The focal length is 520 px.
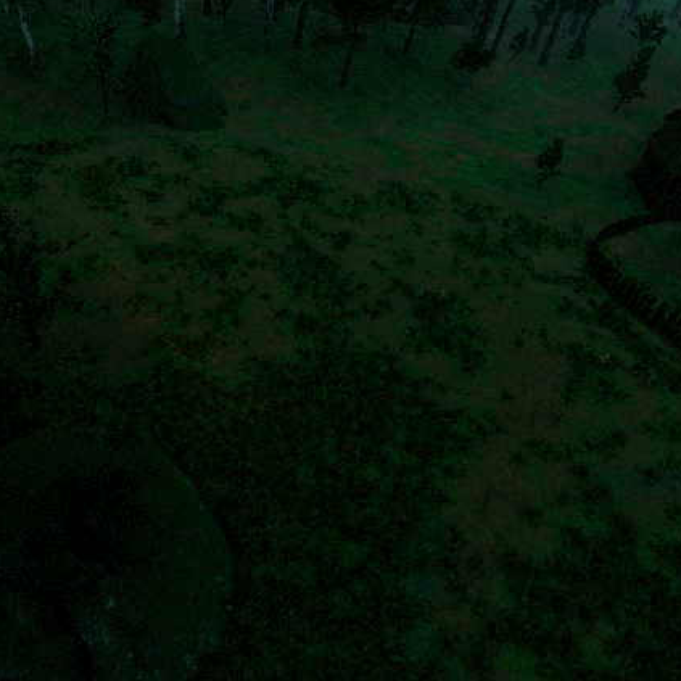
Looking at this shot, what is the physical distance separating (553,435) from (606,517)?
337 centimetres

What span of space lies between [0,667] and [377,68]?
55.1m

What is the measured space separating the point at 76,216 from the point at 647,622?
28681 millimetres

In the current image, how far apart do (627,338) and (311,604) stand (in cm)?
1931

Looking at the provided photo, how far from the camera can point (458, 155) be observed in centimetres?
4308

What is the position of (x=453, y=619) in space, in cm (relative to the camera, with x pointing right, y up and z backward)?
(308, -789, -1524)

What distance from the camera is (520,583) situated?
1640 cm

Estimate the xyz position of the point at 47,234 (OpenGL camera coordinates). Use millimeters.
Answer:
(-14683, 5325, -24019)

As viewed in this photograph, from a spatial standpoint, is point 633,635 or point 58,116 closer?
point 633,635

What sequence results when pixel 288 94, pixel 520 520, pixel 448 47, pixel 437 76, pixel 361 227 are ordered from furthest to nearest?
pixel 448 47 → pixel 437 76 → pixel 288 94 → pixel 361 227 → pixel 520 520

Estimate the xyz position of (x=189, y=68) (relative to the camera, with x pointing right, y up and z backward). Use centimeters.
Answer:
(-1170, 2083, -3798)

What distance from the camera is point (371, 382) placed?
21.5 meters

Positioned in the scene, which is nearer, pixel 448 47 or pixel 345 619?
pixel 345 619

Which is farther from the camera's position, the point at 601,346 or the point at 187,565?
the point at 601,346

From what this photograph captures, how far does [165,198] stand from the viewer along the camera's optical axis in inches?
1135

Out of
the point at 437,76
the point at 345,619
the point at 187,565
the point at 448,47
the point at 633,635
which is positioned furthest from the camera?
the point at 448,47

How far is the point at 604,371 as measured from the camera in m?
23.1

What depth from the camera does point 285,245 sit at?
91.5ft

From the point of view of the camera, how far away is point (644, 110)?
6018 centimetres

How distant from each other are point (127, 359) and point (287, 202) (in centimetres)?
1626

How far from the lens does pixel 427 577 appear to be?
630 inches

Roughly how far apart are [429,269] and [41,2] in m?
48.7

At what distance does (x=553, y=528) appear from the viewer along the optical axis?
59.0ft
